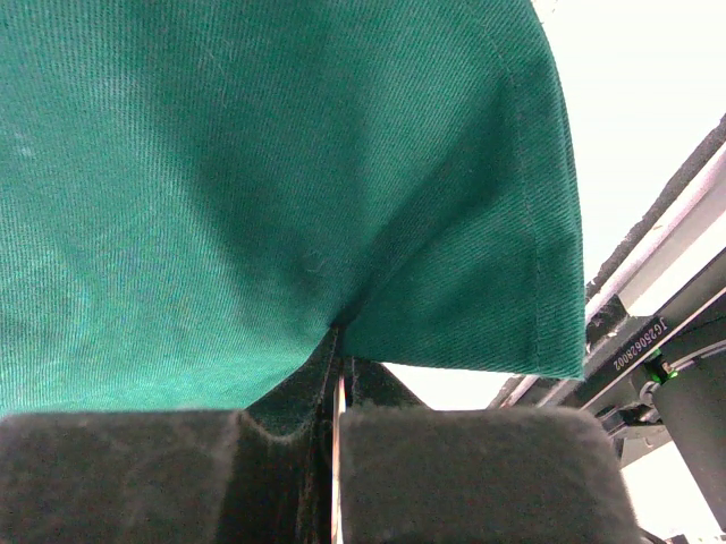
Tell me the distance from the camera to pixel 349,321.
13.9 cm
Compute the depth of pixel 463,455 in camera coordinates.
3.1 cm
i need the depth for pixel 408,392
8.8 cm
Which one's further back, pixel 352,277 or pixel 75,201?
pixel 352,277
In this picture, how far from the camera is pixel 317,312?
13.7 cm
Depth to pixel 307,265, please.
12.4 cm
